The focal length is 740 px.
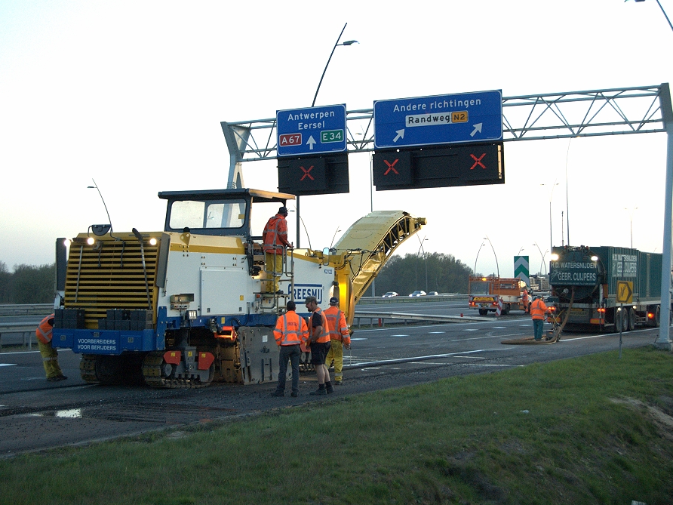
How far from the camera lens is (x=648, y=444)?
11391 mm

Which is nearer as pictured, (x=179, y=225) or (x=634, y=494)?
(x=634, y=494)

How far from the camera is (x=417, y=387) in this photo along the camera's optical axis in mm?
12755

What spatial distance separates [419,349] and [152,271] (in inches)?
495

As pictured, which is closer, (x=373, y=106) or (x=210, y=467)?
(x=210, y=467)

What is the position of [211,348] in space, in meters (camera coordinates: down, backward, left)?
(1.82, -14.00, 2.37)

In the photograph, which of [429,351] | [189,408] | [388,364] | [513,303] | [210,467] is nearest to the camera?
[210,467]

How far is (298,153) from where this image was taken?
21918 millimetres

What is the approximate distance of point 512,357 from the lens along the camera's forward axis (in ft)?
67.1

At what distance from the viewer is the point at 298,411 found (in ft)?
34.5

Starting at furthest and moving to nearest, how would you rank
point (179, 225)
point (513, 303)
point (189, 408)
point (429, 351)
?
1. point (513, 303)
2. point (429, 351)
3. point (179, 225)
4. point (189, 408)

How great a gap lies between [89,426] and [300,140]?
13.7m

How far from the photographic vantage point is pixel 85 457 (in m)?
7.19

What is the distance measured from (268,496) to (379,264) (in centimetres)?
1363

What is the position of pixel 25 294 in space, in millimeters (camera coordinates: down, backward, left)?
(3621, -64102, 27168)

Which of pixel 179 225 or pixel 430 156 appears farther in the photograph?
pixel 430 156

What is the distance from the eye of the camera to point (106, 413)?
10.6 metres

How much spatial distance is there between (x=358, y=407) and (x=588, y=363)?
788 cm

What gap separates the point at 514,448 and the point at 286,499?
377 centimetres

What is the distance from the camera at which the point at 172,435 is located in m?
8.70

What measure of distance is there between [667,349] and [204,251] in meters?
13.5

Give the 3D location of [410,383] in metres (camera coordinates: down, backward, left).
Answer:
(2.54, -14.39, -1.42)

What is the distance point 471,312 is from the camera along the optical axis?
5256cm
